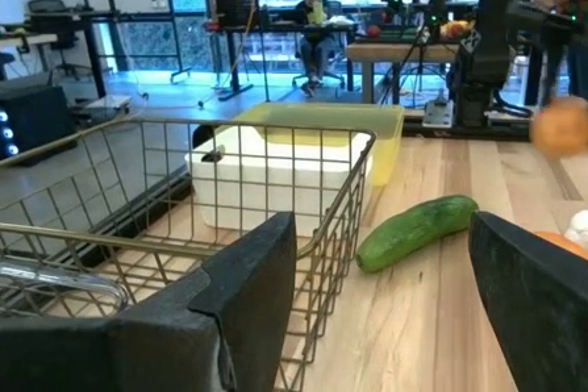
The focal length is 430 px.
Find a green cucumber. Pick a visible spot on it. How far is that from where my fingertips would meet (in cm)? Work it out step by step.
Where the fingertips would meet: at (382, 233), depth ≈ 11.0 cm
Green cucumber: at (437, 219), depth ≈ 42.2 cm
Ahead = object depth - fingertip depth = 42.2 - 11.0 = 31.2 cm
Right of the fingertips ≈ 8.3 cm
Down from the fingertips ≈ 4.0 cm
Distance = √(ahead² + right² + down²) = √(31.2² + 8.3² + 4.0²) = 32.5 cm
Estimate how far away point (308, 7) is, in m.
3.635
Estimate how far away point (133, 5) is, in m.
4.154
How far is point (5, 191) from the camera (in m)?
2.714
